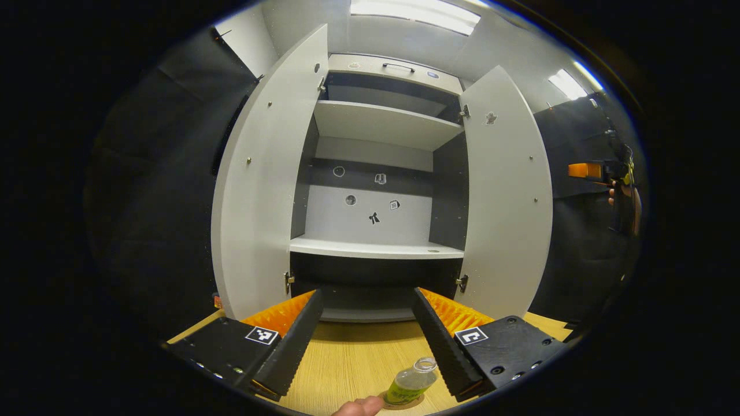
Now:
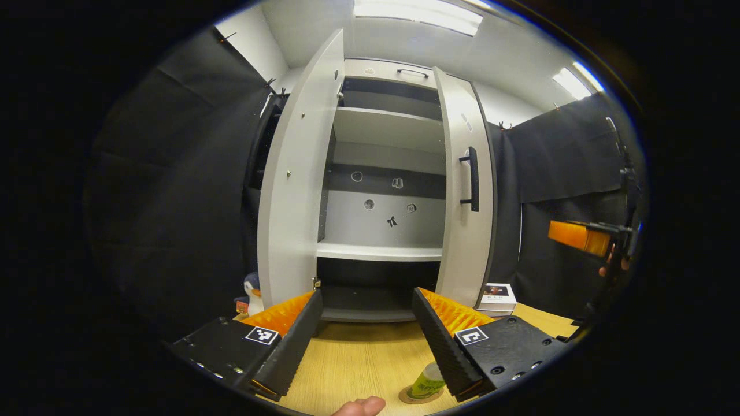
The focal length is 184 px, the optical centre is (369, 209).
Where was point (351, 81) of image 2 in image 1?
[336, 75]
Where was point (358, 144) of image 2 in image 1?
[342, 139]
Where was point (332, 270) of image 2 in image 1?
[309, 267]
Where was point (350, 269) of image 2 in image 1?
[330, 267]
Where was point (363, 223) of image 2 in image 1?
[343, 219]
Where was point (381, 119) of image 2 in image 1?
[364, 112]
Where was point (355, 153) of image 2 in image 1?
[339, 148]
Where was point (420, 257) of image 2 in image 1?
[402, 255]
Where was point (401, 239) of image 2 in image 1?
[383, 236]
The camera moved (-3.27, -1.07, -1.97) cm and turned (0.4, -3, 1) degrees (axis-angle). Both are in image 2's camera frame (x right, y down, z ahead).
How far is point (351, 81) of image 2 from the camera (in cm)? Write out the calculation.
In image 1: (336, 75)
Lens distortion: too large to triangulate
Estimated depth ≈ 46.7 cm
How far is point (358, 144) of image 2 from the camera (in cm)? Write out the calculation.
In image 1: (342, 139)
Lens distortion: too large to triangulate
Estimated depth ≈ 68.1 cm
